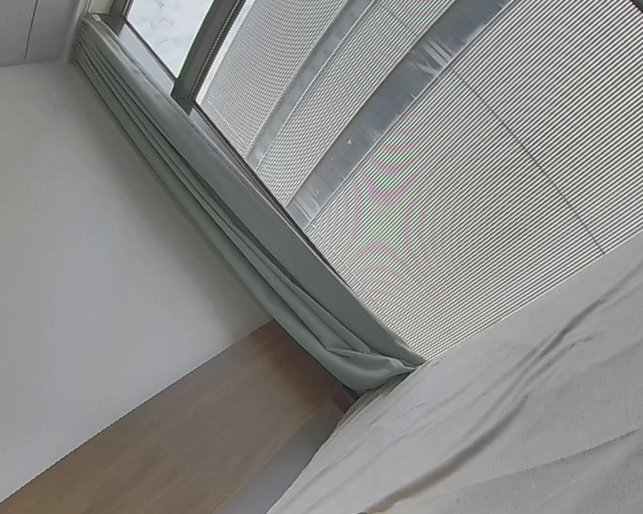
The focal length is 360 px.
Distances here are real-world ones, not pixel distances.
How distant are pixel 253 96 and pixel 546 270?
1249 mm

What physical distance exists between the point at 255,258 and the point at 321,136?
0.505 metres

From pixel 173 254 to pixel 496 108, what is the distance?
128.2 cm

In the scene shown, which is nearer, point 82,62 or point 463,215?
point 463,215

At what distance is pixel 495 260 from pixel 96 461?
4.261ft

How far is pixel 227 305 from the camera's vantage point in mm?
1452

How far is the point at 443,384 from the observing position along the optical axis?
83.6 centimetres

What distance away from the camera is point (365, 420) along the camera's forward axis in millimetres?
1046

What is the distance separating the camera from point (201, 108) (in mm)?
1668

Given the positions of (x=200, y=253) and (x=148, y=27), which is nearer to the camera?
(x=200, y=253)

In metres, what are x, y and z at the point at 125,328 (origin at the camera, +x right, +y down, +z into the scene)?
(-0.674, 0.220, 1.165)

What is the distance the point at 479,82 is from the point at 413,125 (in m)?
0.238

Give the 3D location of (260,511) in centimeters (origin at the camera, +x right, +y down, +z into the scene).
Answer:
(-20.7, 75.5, 93.7)

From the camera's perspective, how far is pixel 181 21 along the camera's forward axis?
1.668m

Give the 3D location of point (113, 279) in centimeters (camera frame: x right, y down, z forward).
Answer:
(-76.1, 5.8, 126.4)

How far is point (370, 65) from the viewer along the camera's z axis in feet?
3.765

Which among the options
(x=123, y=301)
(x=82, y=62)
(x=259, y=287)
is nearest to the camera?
(x=123, y=301)

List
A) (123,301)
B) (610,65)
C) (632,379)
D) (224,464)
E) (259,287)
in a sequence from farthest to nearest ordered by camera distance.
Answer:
(259,287), (123,301), (224,464), (610,65), (632,379)

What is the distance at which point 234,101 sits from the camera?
151.9cm

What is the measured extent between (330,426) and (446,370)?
1.854ft

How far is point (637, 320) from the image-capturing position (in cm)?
41.5

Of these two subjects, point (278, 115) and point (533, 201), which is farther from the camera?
point (278, 115)

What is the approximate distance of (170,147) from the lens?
1.541 meters
